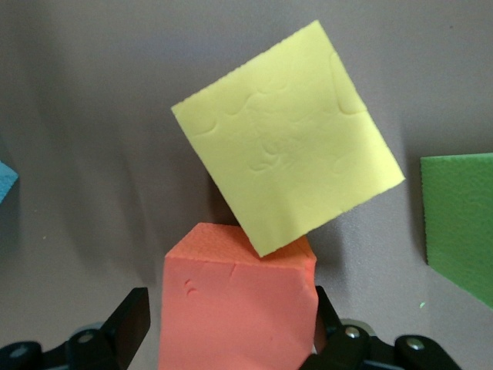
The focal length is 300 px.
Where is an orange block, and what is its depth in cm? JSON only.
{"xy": [240, 308], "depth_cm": 10.6}
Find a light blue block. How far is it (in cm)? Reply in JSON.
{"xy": [9, 176], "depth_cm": 16.7}
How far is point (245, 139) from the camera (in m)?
0.102
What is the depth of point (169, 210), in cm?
16.6
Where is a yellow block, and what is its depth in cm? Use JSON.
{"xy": [283, 132], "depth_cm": 10.1}
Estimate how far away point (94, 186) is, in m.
0.168
